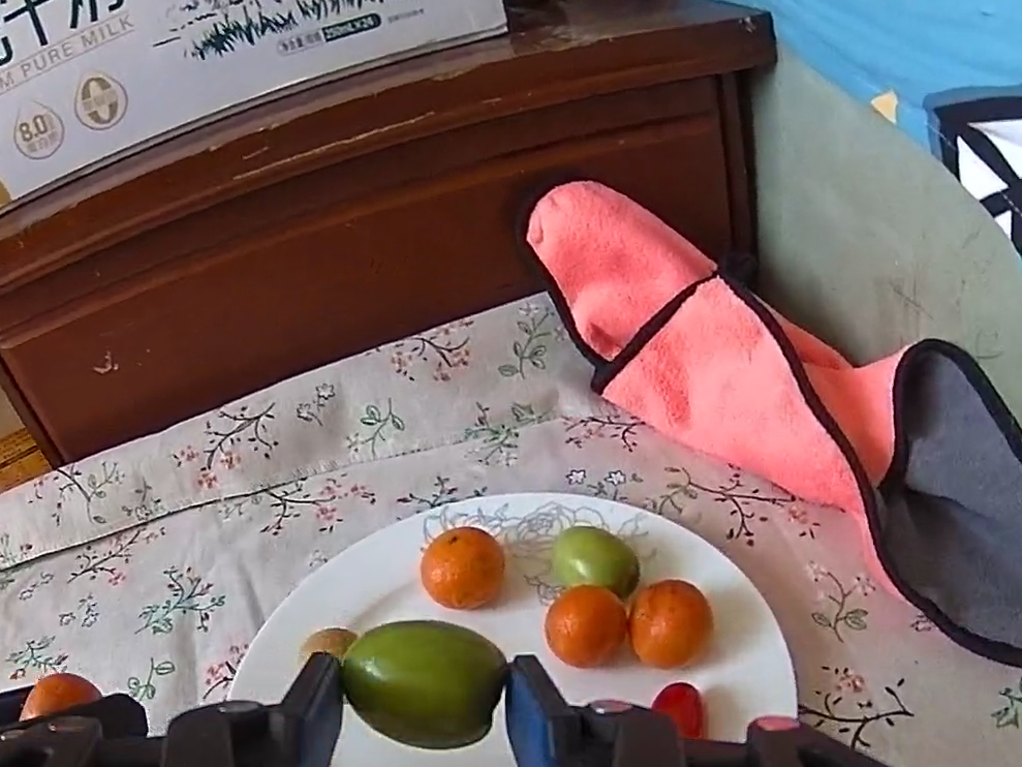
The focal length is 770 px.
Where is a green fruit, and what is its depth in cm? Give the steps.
Position in the image: (425, 684)
Endpoints: (402, 744), (437, 620)
Size in pixels = √((437 - 402)² + (744 - 620)²) = 129 px
Physical size ≈ 2.3 cm
Depth = focal length × physical size / size in pixels = 770 × 2.3 / 129 = 13.7 cm
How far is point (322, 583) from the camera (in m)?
0.323
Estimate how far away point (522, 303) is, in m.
0.409
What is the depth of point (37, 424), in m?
0.434
